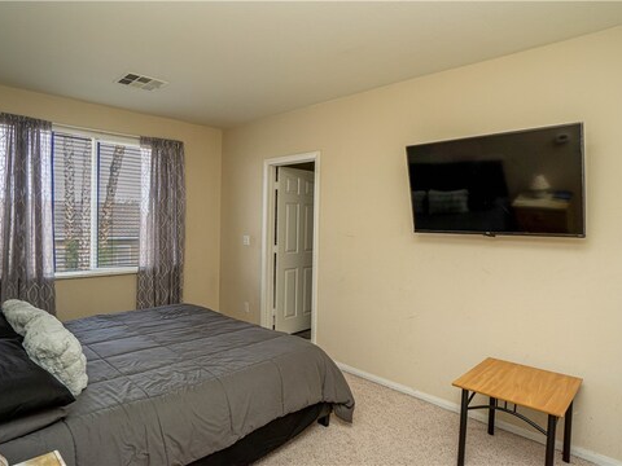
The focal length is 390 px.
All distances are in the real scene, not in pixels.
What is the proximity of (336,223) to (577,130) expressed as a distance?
2100mm

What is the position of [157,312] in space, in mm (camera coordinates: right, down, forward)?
(-1271, 665, 3309)

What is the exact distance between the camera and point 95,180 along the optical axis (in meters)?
4.11

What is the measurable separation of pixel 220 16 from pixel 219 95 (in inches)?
57.7

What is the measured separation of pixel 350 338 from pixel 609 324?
2.02 meters

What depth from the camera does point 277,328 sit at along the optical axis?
460cm

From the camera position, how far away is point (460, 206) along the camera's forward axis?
2608 mm

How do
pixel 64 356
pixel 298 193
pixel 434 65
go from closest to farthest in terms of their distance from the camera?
pixel 64 356 < pixel 434 65 < pixel 298 193

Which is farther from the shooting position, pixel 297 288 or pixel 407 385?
pixel 297 288

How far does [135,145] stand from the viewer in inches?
172

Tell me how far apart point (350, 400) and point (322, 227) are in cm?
170

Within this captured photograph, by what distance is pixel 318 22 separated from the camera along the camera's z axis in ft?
7.27

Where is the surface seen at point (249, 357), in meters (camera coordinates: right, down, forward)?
(-0.36, 0.75, 2.33)

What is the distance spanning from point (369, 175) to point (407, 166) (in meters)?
0.45

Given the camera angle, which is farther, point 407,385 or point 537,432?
point 407,385

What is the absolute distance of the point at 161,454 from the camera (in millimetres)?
1767

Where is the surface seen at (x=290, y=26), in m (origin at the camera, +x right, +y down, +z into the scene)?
(-0.11, -1.21, 2.28)

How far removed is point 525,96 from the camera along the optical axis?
2455mm

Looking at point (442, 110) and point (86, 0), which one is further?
point (442, 110)

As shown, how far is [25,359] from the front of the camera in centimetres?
174

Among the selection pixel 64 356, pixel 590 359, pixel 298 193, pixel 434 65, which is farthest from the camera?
pixel 298 193

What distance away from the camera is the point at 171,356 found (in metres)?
2.33

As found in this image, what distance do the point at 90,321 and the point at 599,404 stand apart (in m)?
3.51
